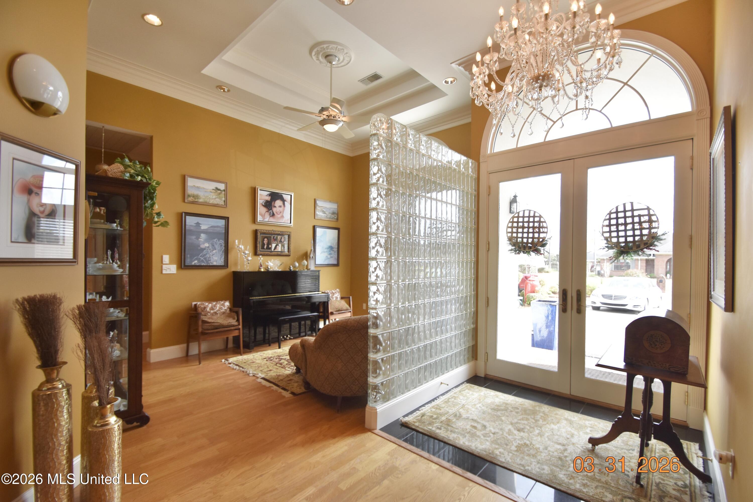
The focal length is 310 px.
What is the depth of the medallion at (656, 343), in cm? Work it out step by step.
Endpoints: (643, 341), (670, 341)
Physical span ≈ 17.8 cm
Span in the image = 670 - 643 = 27 px
Depth = focal length × physical span / span in the image = 310 × 17.8 / 27 = 204.4 cm
